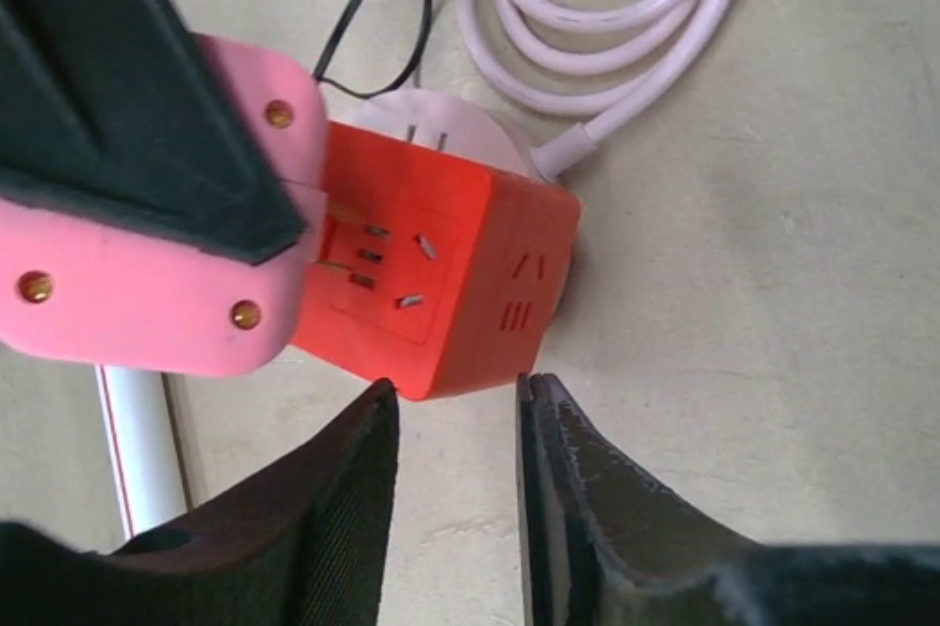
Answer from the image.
With respect to the gripper, is the plug at x=432, y=287 located on the left or on the right?
Left.
How far should the end effector advance along its axis to be level with the plug at x=432, y=287?
37 millimeters.
